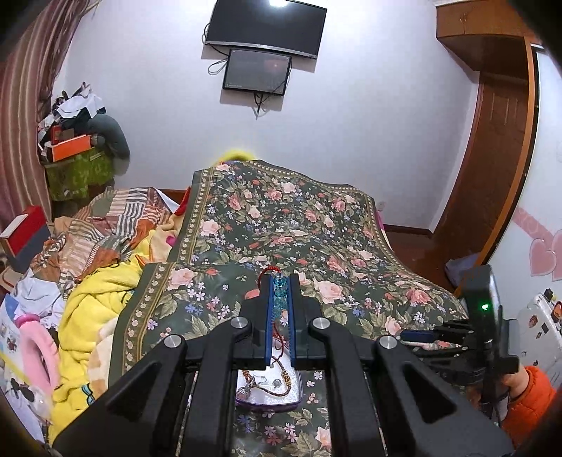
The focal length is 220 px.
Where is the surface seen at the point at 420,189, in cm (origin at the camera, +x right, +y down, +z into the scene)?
(136.9, -36.7, 179.5)

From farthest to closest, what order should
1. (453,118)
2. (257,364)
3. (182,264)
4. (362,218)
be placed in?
(453,118) > (362,218) > (182,264) > (257,364)

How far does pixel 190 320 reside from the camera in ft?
0.884

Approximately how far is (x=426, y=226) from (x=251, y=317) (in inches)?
101.99

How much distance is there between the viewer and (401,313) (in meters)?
0.341

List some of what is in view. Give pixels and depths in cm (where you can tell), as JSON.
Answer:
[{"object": "floral bedspread", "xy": [281, 218], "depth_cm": 67.3}, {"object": "blue-beaded red-cord bracelet", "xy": [279, 292]}, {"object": "brown beaded bracelet", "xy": [287, 379]}]

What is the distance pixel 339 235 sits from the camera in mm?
729

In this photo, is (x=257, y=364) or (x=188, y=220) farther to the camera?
(x=188, y=220)

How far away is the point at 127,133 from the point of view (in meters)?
1.180

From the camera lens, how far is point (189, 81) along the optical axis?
110.4 cm

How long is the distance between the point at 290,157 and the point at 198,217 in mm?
1099

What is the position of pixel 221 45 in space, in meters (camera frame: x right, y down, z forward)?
(-0.393, -1.172, 0.994)

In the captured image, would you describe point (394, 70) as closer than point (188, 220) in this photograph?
No

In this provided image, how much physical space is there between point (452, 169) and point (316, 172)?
61.48 inches

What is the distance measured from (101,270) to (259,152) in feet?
4.292

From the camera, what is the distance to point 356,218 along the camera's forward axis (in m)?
0.823

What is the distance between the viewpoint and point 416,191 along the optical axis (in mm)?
1795

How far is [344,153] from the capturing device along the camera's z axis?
1.539 metres
